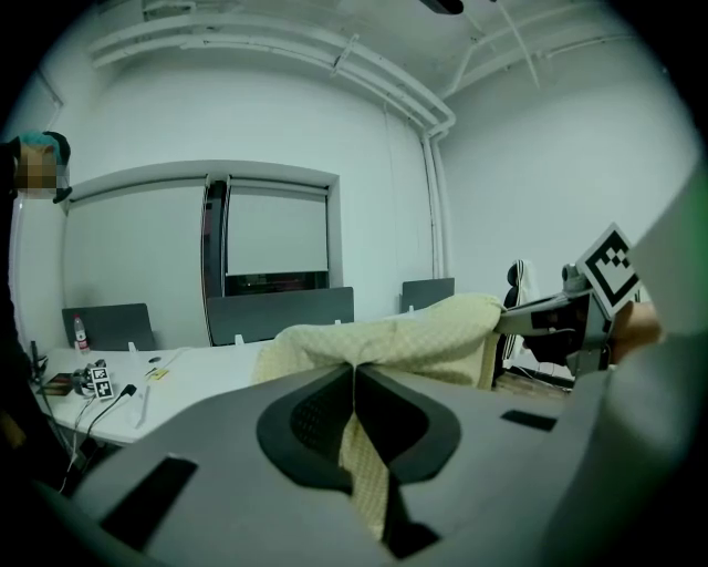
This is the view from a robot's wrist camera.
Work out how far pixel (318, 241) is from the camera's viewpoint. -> It's roughly 1180 millimetres from the lens.
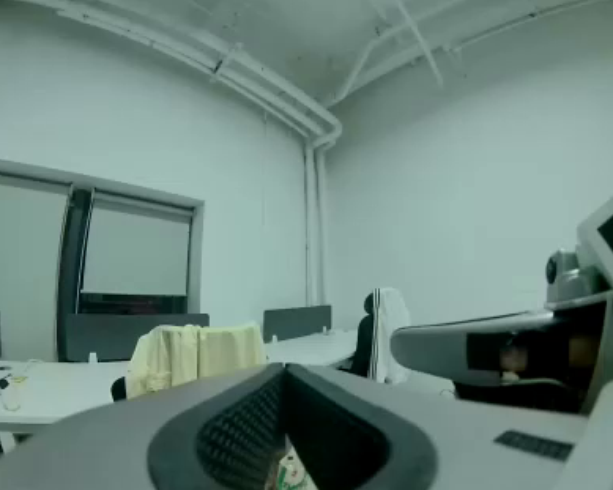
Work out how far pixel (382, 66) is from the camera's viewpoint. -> It's roughly 2059 millimetres from the lens.
